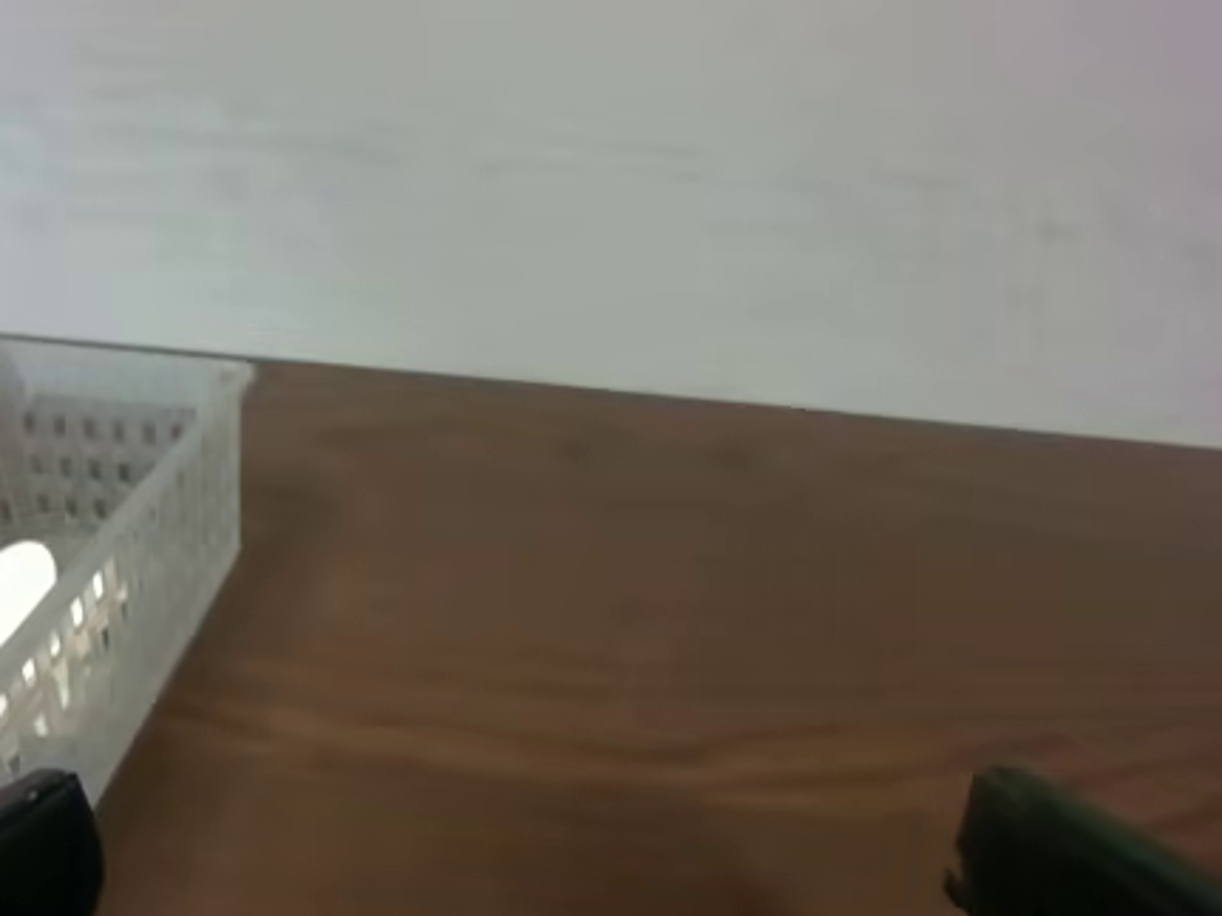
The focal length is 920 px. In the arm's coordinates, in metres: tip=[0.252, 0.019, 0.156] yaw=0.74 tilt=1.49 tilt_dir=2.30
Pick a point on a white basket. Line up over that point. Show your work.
White basket: at (151, 537)
Going straight down, the gripper lands: below the image
Gap right in the image ≈ -0.117 m
Gap up in the image ≈ 0.196 m
Image right, in the arm's axes = (cos(yaw), sin(yaw)) = (cos(0.74), sin(0.74)) = (0.738, 0.674)
Image up, in the arm's axes = (-sin(yaw), cos(yaw)) = (-0.674, 0.738)
Move = gap right * image right + gap up * image up = -0.117 * (0.738, 0.674) + 0.196 * (-0.674, 0.738) = (-0.218, 0.066) m
Target = tip + move = (0.252, 0.019) + (-0.218, 0.066) = (0.034, 0.085) m
Length of the move = sqrt((-0.218)^2 + 0.066^2) = 0.228 m
Lined up to begin with (within 0.02 m)? 0.228 >= 0.02, so no
